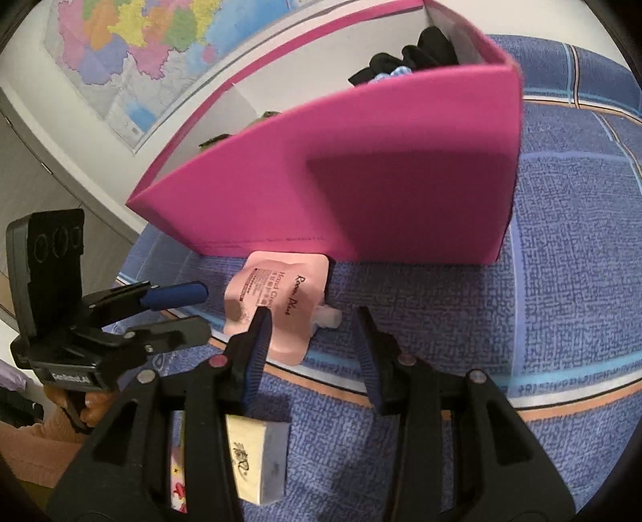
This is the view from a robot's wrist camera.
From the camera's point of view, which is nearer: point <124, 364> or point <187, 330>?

Point <124, 364>.

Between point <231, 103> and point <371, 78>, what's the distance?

Approx. 22.7cm.

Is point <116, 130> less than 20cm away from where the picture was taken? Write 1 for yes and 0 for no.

0

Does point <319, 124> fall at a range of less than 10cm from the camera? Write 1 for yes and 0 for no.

1

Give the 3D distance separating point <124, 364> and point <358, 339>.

Approx. 11.8cm.

